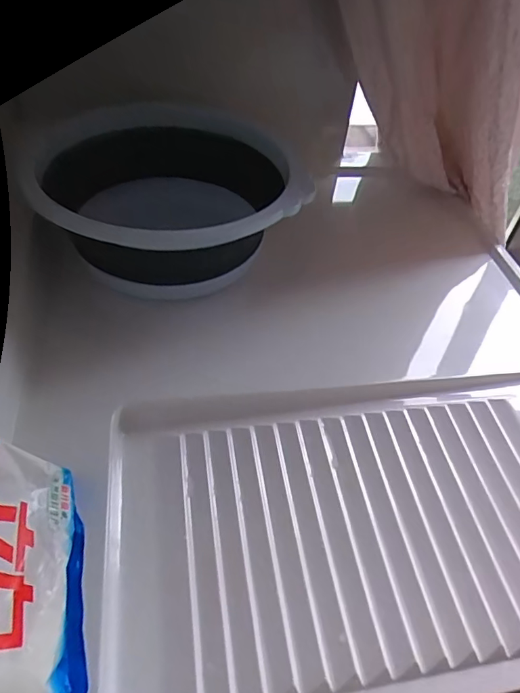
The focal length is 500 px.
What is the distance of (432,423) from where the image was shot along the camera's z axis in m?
0.480

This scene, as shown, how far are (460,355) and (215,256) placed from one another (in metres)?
1.491

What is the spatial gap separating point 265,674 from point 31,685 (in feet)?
0.486

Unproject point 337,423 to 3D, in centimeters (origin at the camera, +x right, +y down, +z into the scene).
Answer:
(7.4, 7.3, 47.4)

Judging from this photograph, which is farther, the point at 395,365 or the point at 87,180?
the point at 395,365

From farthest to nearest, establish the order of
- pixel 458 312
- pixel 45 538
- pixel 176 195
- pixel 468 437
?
pixel 458 312 → pixel 176 195 → pixel 468 437 → pixel 45 538

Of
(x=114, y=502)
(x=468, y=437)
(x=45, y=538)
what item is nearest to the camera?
(x=45, y=538)

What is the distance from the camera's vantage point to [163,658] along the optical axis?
342 millimetres

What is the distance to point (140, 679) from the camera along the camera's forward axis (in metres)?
0.333

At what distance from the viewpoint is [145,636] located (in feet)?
1.150

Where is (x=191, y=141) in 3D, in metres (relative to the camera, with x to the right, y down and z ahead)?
(-0.084, -0.252, 0.610)

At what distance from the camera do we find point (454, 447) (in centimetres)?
46.3

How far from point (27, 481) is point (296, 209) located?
1.081 feet

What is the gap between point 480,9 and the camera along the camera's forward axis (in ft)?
1.699

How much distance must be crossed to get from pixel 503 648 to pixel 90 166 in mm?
605

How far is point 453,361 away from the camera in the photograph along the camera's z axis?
5.764 ft

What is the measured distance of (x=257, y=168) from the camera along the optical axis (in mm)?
600

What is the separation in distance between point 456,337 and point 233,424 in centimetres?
142.1

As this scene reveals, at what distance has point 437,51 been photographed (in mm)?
580

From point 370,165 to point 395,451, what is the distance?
49.1 centimetres

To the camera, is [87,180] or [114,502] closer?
[114,502]

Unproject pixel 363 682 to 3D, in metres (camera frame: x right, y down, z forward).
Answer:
(0.070, 0.227, 0.337)

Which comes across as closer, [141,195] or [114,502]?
[114,502]
